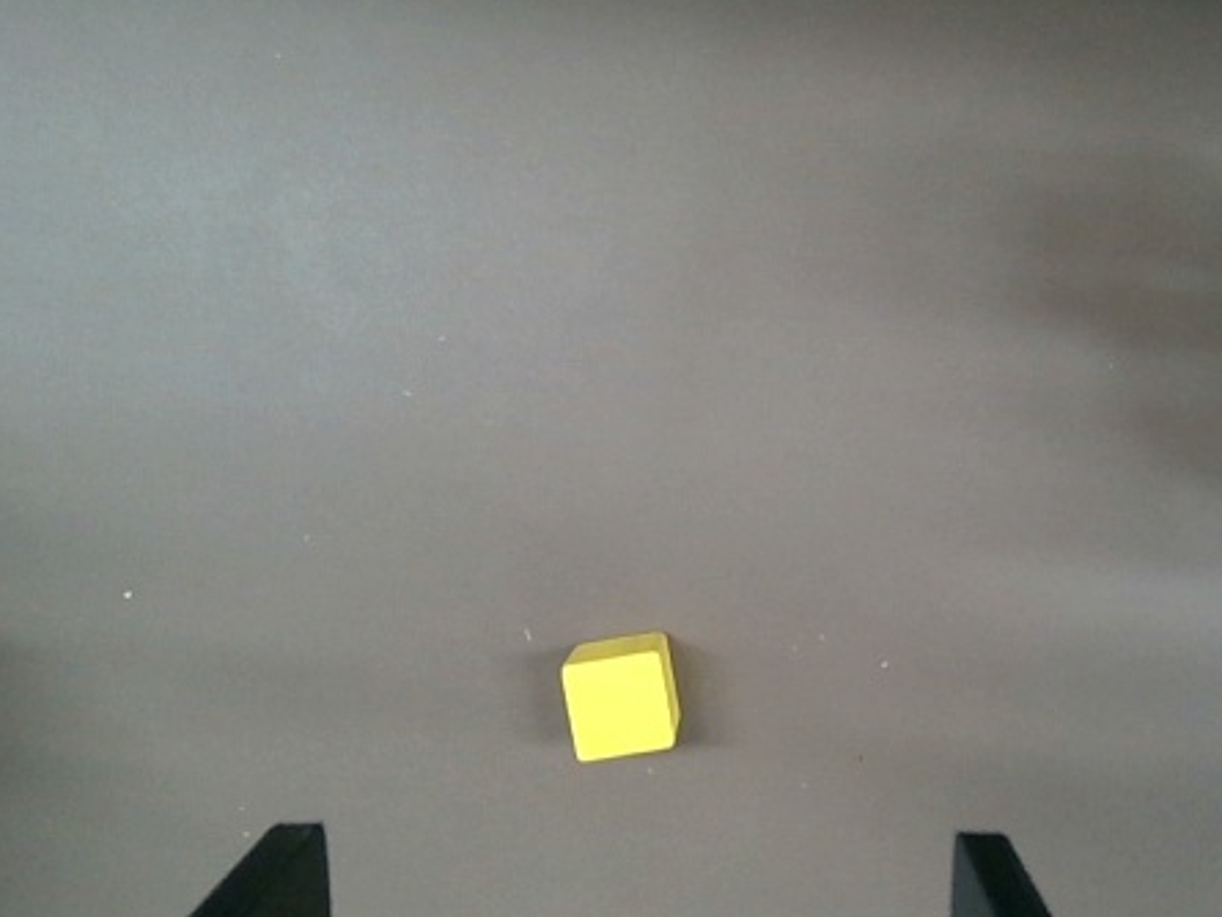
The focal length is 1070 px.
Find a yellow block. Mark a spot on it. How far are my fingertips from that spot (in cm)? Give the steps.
Where the fingertips would meet: pixel (650, 857), depth ≈ 16.4 cm
Yellow block: pixel (619, 685), depth ≈ 51.7 cm
Forward = object depth - fingertip depth = 51.7 - 16.4 = 35.3 cm
Right of the fingertips ≈ -3.9 cm
Down from the fingertips ≈ 4.4 cm
Total distance = √(forward² + right² + down²) = √(35.3² + (-3.9)² + 4.4²) = 35.8 cm
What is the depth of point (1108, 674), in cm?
56.1
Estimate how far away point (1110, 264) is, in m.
0.548
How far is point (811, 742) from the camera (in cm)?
56.8
